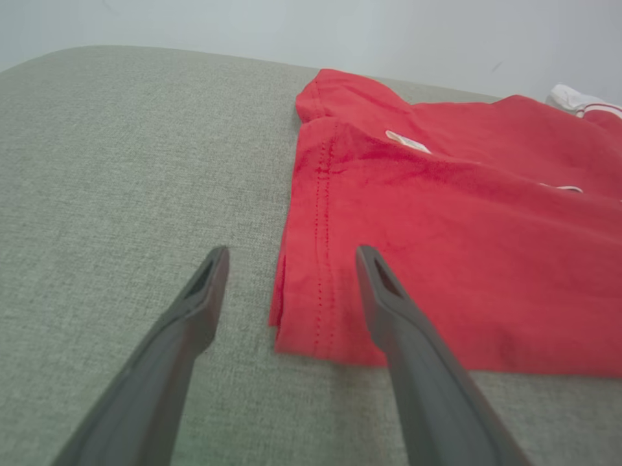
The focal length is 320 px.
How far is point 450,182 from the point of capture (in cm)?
17.4

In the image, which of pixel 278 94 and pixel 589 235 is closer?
pixel 589 235

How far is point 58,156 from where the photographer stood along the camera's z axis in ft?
0.565

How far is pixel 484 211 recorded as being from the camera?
0.163 m

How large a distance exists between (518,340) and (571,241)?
0.066 meters

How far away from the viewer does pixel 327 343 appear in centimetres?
11.3

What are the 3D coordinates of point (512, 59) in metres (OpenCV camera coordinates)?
(0.300, -0.258, 0.485)

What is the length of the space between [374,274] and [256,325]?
2.08 inches

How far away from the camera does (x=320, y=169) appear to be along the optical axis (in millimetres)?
169

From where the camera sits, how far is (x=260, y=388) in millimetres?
105

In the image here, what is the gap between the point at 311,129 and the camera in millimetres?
177

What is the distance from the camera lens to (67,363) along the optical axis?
0.331ft

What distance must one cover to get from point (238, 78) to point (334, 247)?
8.52 inches

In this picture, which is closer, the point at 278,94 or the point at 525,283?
the point at 525,283

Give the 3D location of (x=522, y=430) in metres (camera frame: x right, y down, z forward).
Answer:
(0.075, 0.070, 0.109)

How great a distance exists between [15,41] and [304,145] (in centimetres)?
62.3

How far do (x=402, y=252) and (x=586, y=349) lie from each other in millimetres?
79

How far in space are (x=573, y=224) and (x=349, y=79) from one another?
16.8 centimetres

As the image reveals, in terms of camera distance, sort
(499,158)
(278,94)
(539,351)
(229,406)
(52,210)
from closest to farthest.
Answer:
1. (229,406)
2. (539,351)
3. (52,210)
4. (499,158)
5. (278,94)

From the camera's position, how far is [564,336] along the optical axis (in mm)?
125

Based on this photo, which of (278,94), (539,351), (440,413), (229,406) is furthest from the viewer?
(278,94)

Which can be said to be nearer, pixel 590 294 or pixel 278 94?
pixel 590 294

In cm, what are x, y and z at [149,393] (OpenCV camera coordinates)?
(-3.3, 3.3, 6.0)
